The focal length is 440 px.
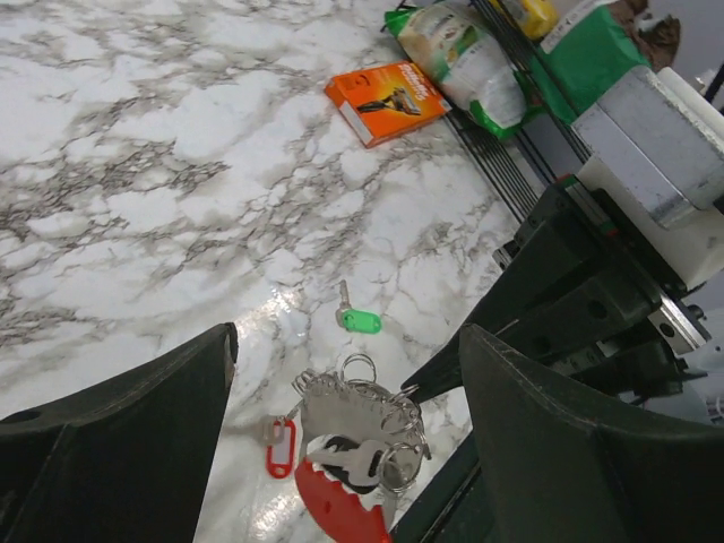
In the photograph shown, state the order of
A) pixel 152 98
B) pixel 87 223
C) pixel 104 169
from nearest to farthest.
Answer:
pixel 87 223 < pixel 104 169 < pixel 152 98

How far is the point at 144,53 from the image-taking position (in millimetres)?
457

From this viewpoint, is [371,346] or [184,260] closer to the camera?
[184,260]

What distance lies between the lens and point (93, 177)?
14.85 inches

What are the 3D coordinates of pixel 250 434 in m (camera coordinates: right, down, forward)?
(-0.094, 0.129, 0.361)

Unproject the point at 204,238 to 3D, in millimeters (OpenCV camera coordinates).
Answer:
(-149, -36, 410)

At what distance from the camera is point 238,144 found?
475 mm

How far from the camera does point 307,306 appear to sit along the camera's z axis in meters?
0.44

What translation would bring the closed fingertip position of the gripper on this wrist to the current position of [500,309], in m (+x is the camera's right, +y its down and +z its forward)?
(0.067, -0.004, 0.048)

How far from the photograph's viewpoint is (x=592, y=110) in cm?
12.5

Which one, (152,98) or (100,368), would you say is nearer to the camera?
(100,368)

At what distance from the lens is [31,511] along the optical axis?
0.06 m

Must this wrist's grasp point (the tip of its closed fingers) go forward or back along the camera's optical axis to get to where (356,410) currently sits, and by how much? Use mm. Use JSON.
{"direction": "forward", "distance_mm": 86}

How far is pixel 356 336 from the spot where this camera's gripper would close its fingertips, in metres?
0.31

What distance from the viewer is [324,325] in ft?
1.45

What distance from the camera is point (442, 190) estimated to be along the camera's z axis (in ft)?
2.09

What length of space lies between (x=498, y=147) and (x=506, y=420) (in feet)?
2.42

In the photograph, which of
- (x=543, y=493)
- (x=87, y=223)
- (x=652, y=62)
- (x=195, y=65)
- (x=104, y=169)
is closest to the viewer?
(x=543, y=493)

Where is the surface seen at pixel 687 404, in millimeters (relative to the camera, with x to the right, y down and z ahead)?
(560, 222, 761)

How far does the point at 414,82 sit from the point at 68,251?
0.53 meters

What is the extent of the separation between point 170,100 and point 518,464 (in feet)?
1.57

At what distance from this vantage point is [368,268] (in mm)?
502

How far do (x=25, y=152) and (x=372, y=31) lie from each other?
0.55 m

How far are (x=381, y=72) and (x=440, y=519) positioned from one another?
57.0 centimetres

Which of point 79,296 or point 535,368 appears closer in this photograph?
point 535,368

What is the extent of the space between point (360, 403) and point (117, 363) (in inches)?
8.14

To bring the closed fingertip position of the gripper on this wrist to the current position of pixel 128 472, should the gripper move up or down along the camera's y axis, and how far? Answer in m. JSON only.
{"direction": "down", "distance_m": 0.019}
